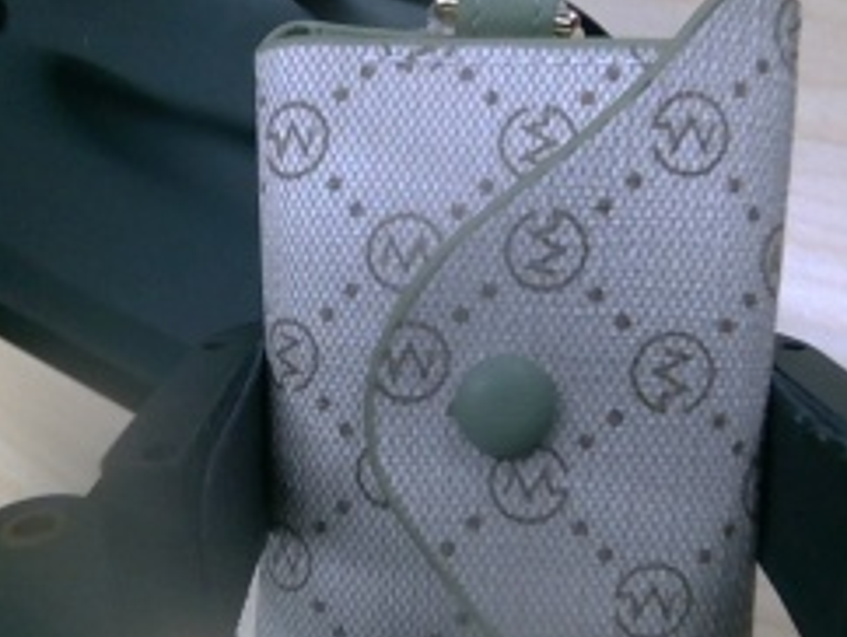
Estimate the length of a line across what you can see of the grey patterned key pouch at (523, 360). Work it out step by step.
Real size ≈ 5.3 cm
Edge pixels: (269, 359), (770, 362)
Size in pixels = √((770 - 269)² + (362 - 359)²) = 501 px
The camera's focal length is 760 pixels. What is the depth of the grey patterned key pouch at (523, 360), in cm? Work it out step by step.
Distance from the camera = focal length · real size / size in pixels = 760 · 5.3 / 501 = 8.0 cm
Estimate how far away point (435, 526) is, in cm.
8.1
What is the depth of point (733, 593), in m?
0.080
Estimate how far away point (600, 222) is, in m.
0.075
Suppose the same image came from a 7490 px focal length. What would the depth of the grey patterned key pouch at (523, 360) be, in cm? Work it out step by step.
Distance from the camera = focal length · real size / size in pixels = 7490 · 5.3 / 501 = 79.2 cm
